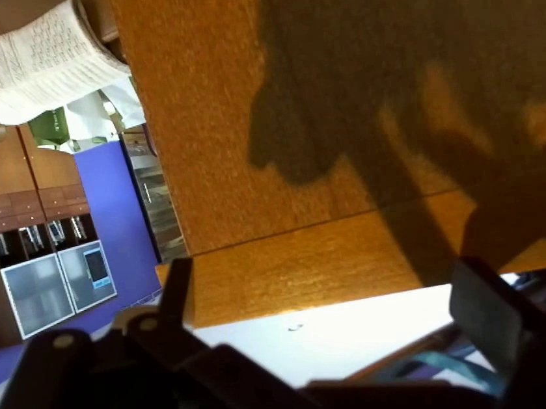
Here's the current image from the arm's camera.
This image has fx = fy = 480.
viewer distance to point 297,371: 2565 millimetres
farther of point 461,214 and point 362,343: point 362,343
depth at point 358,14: 171 millimetres
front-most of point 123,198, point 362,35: point 362,35
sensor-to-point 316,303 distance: 191 millimetres
